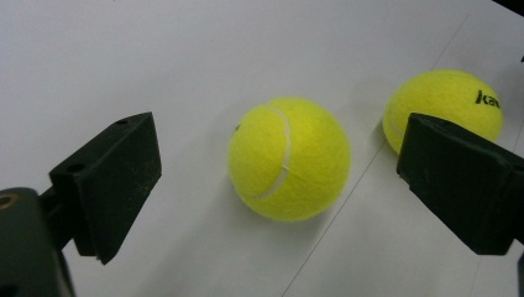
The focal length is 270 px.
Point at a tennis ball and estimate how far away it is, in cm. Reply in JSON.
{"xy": [288, 150], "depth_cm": 11.8}
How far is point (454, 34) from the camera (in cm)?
29.9
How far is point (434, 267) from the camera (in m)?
0.17
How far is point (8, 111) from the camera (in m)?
0.17
